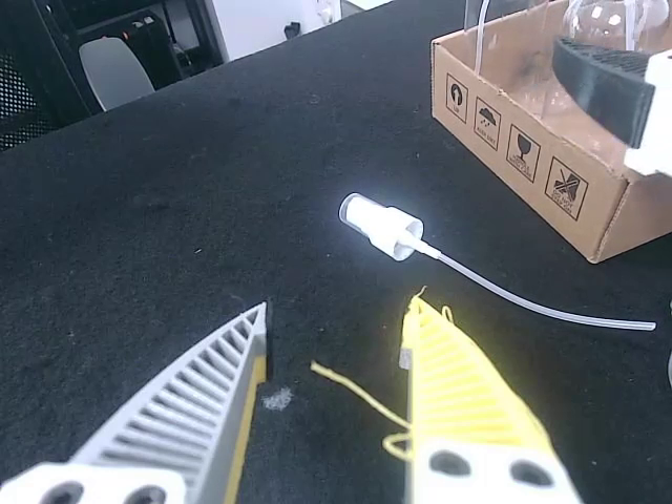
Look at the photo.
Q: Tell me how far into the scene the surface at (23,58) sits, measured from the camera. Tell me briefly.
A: 51.5 centimetres.
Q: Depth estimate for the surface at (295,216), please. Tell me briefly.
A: Looks like 26.3 centimetres.
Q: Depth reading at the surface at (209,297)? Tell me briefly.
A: Roughly 23.3 centimetres from the viewpoint.
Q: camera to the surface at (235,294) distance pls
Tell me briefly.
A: Maybe 23.2 centimetres.
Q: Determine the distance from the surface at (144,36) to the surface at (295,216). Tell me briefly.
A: Approximately 137.9 centimetres.
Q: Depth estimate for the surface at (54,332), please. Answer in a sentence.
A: It's roughly 23.3 centimetres from the lens.
